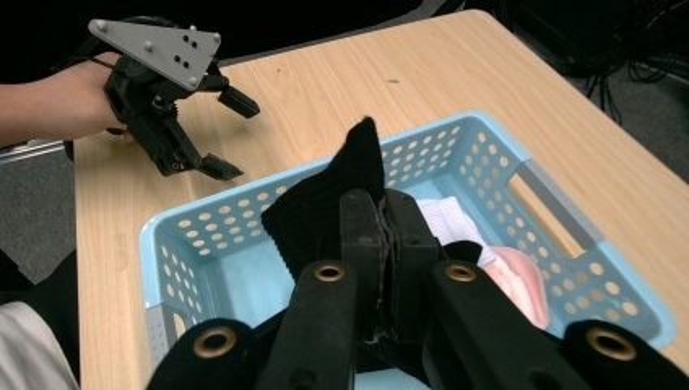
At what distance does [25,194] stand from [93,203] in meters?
1.026

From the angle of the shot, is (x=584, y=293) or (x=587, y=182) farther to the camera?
(x=587, y=182)

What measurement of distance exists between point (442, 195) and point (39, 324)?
428 millimetres

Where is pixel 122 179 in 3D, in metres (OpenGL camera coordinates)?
(-0.229, 0.016, -0.363)

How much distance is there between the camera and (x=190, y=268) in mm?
286

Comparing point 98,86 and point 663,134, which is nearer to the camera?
point 98,86

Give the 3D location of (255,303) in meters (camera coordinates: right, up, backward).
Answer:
(-0.074, -0.091, -0.296)

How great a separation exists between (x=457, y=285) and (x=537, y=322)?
0.882 feet

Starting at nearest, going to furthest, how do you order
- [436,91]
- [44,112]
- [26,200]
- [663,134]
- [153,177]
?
[44,112] → [153,177] → [436,91] → [26,200] → [663,134]

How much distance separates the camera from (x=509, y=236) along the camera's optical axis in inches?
12.50

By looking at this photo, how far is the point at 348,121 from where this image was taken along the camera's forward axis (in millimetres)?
417

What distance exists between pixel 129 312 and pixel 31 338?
0.445 ft

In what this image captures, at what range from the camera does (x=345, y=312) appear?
0.060m

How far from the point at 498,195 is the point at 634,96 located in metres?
1.554

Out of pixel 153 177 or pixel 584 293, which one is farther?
pixel 153 177

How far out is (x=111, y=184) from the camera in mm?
360

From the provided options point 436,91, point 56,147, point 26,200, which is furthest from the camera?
point 56,147

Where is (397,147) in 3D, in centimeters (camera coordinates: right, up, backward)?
(4.5, 4.0, -29.9)

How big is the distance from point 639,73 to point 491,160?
1689 mm

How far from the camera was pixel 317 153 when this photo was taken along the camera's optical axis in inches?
15.38

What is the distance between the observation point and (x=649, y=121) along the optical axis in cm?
133.7

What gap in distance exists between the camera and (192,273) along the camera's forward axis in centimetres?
28.8

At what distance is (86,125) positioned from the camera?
29.9cm
